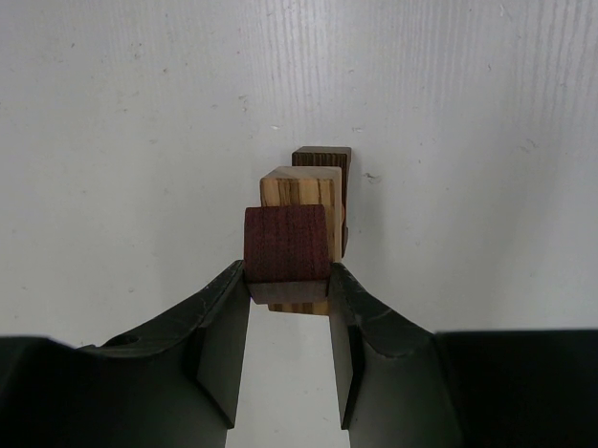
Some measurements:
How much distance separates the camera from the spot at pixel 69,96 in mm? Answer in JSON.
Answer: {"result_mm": 245}
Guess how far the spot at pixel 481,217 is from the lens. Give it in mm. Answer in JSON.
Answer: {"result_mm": 217}
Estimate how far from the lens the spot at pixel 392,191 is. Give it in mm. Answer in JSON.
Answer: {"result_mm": 223}
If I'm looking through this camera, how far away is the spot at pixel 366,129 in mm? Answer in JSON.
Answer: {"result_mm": 215}
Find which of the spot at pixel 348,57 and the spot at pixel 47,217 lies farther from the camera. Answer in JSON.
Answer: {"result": "spot at pixel 47,217"}
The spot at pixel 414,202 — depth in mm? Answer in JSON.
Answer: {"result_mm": 222}
